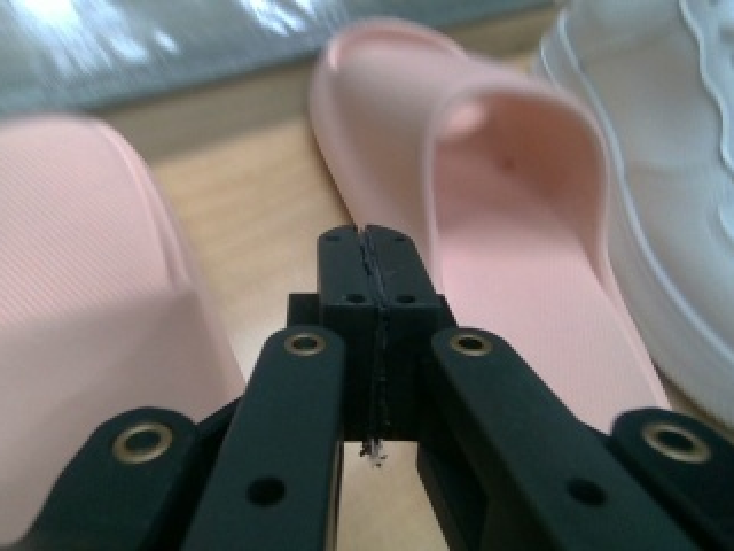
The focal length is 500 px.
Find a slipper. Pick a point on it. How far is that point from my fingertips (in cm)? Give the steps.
Where the fingertips would meet: pixel (349, 254), depth: about 10.8 cm
Slipper: pixel (464, 152), depth: about 25.3 cm
Ahead = object depth - fingertip depth = 25.3 - 10.8 = 14.5 cm
Right of the fingertips: about 6.5 cm
Down from the fingertips: about -5.8 cm
Straight-line distance = sqrt(ahead^2 + right^2 + down^2) = sqrt(14.5^2 + 6.5^2 + (-5.8)^2) = 16.9 cm
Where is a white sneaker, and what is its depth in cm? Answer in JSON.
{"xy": [691, 74], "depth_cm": 21.3}
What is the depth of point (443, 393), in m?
0.072
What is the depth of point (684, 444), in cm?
6.0
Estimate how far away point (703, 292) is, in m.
0.194
